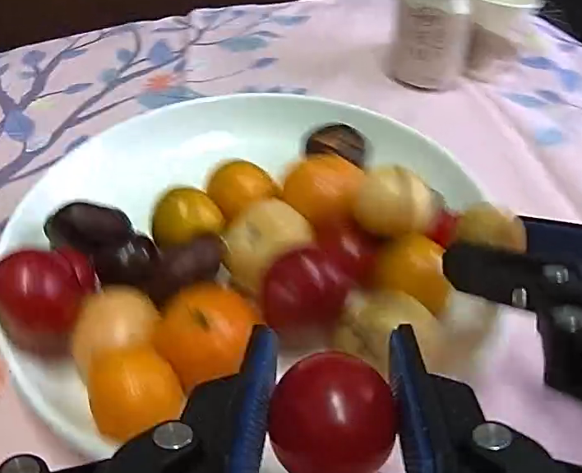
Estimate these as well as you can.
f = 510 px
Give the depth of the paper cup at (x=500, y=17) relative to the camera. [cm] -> Maybe 38.1 centimetres.
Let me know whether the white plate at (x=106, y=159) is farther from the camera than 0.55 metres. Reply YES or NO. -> NO.
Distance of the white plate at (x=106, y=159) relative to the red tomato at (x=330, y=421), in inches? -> Close to 9.5 inches.
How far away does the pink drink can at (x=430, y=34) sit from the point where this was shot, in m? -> Somewhere near 0.378 metres.
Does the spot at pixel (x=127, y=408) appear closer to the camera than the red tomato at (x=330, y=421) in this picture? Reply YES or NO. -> NO.
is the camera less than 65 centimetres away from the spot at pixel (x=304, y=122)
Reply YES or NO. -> YES.
